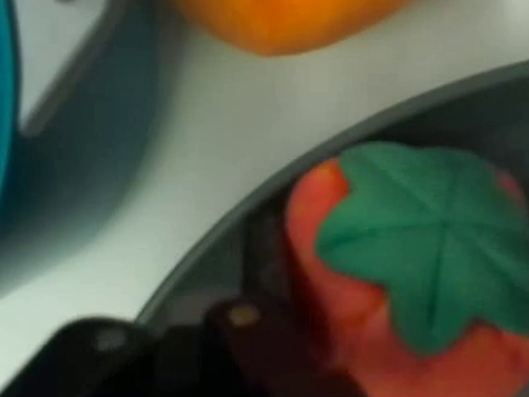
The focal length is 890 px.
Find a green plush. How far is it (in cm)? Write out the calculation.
Pixel: (428, 231)
Endpoints: (426, 150), (430, 354)
Size in pixels = sqrt((430 - 426)^2 + (354 - 150)^2) = 204 px
True size ≈ 3.4 cm
Distance = focal length * true size / size in pixels = 890 * 3.4 / 204 = 14.8 cm
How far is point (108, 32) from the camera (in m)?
0.13
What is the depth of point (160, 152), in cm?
21.0
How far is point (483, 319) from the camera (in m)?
0.14
